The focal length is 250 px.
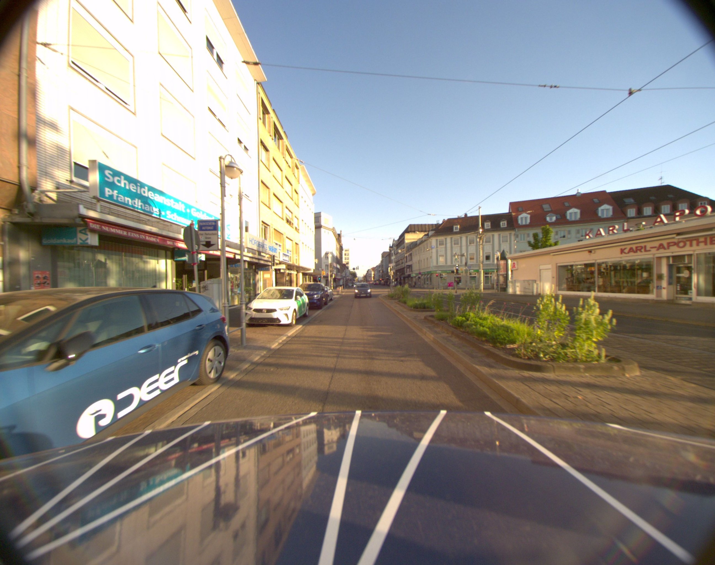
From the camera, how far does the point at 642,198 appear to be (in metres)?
43.1

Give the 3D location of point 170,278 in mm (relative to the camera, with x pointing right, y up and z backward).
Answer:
(-7355, 269, -9774)

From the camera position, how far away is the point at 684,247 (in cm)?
1218

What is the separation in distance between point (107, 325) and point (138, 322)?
31 cm

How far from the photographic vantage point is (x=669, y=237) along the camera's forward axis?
1266cm

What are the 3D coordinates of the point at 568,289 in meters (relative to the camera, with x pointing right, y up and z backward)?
(16.62, -0.34, -19.88)

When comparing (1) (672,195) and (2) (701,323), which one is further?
(1) (672,195)

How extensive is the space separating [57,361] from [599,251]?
2344cm

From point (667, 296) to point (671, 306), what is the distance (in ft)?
2.15

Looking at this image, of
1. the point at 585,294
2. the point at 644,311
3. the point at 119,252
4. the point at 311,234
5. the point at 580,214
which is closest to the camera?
the point at 119,252

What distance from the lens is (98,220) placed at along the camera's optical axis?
5.61 m

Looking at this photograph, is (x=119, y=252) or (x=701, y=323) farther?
(x=701, y=323)

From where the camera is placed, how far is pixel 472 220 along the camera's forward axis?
174ft

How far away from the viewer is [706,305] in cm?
1141

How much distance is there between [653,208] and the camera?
1603 inches

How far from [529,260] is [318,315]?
69.1 feet

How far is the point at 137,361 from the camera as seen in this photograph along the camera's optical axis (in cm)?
264

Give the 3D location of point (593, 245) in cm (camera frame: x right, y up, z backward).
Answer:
(1544, 259, -1651)

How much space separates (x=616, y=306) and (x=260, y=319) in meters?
18.4

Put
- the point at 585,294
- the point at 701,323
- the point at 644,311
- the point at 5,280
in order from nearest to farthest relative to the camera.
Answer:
1. the point at 5,280
2. the point at 701,323
3. the point at 644,311
4. the point at 585,294

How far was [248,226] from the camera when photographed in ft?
56.6

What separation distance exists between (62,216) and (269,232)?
53.0 feet

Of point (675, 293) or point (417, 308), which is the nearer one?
point (417, 308)
